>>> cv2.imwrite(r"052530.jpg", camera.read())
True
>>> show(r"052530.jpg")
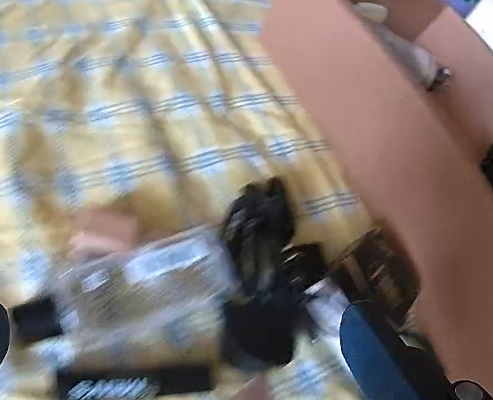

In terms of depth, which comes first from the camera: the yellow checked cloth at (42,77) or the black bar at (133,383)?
The black bar.
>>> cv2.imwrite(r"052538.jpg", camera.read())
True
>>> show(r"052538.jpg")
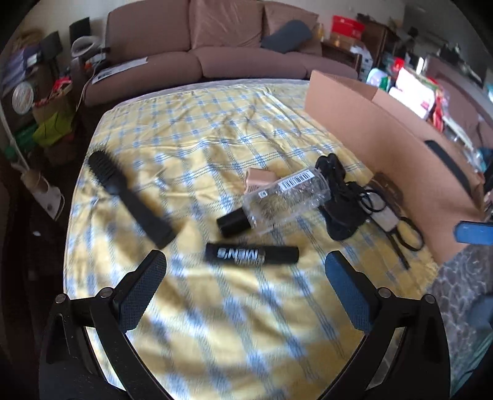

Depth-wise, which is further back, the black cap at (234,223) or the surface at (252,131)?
The surface at (252,131).
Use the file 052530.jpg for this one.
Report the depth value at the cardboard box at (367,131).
About 271 millimetres.
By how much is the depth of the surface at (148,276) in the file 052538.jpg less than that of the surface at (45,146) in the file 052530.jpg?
135 millimetres.
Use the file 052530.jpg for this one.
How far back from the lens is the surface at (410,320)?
About 254 millimetres.
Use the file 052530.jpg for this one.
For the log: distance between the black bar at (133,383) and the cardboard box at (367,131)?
About 208 millimetres.
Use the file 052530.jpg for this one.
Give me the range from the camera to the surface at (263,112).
About 300 millimetres.
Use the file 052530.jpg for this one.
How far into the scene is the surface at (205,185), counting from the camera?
About 244 millimetres.
